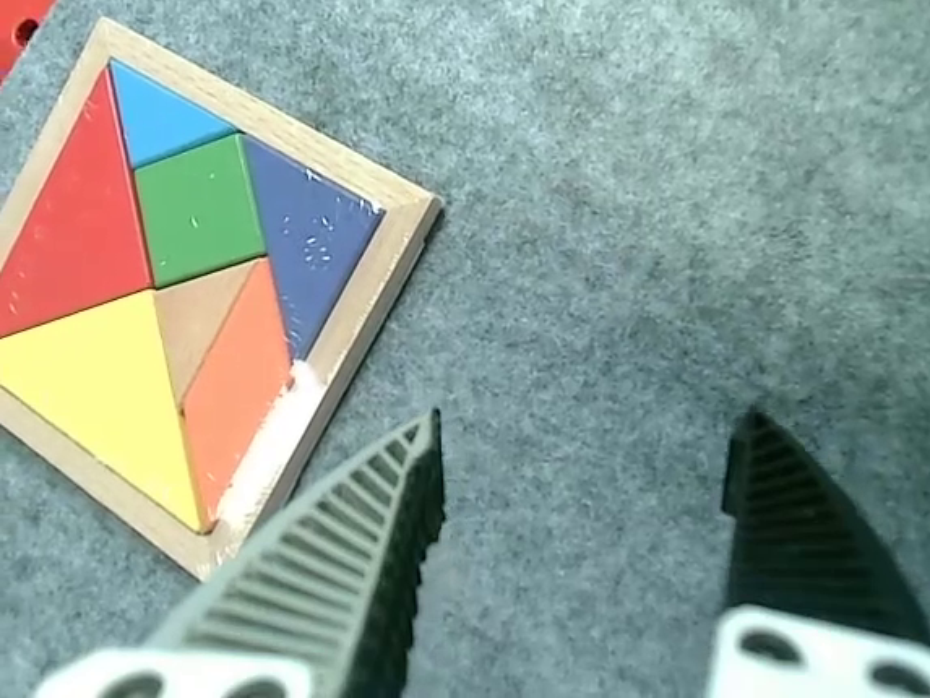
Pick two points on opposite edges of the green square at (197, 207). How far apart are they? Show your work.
Real span ≈ 3.7 cm
Endpoints: (185, 152), (211, 271)
Span in pixels = sqrt((211 - 185)^2 + (271 - 152)^2) = 122 px
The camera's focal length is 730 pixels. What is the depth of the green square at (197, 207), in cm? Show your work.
Depth = focal length * real span / span in pixels = 730 * 3.7 / 122 = 22.1 cm
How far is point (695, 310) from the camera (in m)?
0.187
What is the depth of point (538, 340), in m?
0.198
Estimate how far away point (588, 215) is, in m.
0.198
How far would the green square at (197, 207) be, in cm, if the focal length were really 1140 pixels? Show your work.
Depth = focal length * real span / span in pixels = 1140 * 3.7 / 122 = 34.6 cm
